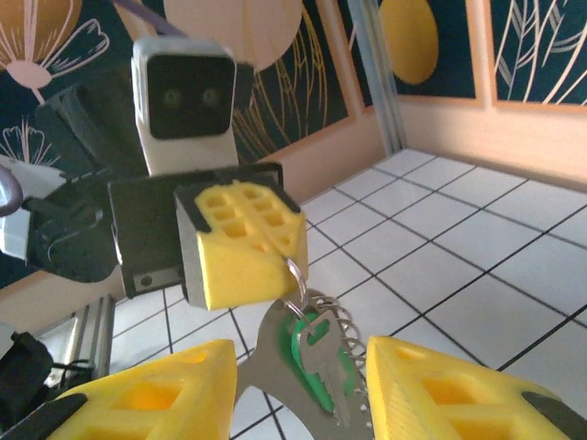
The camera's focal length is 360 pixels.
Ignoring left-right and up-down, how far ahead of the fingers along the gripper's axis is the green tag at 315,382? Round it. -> About 4 centimeters
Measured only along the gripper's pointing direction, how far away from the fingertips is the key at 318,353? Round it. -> About 4 centimeters
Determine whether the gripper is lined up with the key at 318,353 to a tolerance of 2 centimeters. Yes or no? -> No
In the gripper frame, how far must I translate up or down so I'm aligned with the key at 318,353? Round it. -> Down 4 centimeters
